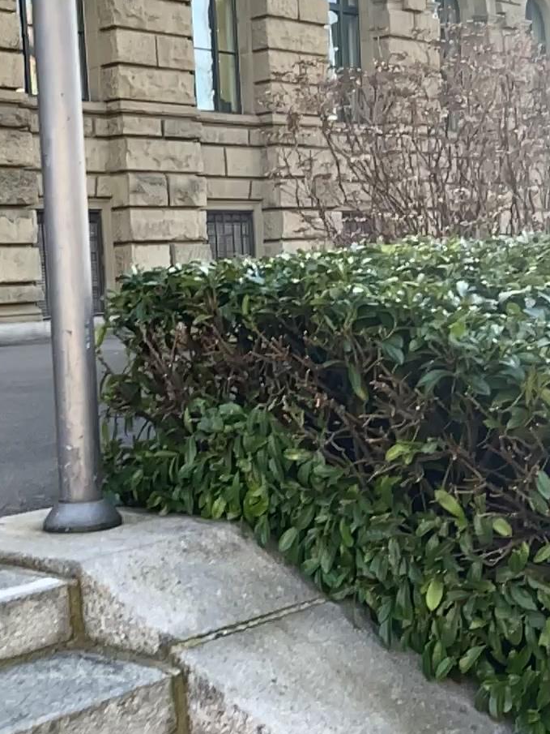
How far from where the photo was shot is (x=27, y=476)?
427cm

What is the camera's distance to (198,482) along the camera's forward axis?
11.5 feet

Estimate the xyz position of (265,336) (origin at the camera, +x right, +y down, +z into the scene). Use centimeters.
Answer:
(-3, -8, 347)

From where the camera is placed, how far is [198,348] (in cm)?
357

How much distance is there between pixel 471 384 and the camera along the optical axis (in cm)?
296

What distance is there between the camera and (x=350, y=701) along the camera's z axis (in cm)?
276

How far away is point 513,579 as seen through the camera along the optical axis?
2867 millimetres

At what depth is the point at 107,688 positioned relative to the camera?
8.62 feet

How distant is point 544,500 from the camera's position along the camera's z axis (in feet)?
9.35

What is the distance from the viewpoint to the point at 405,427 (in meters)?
3.10
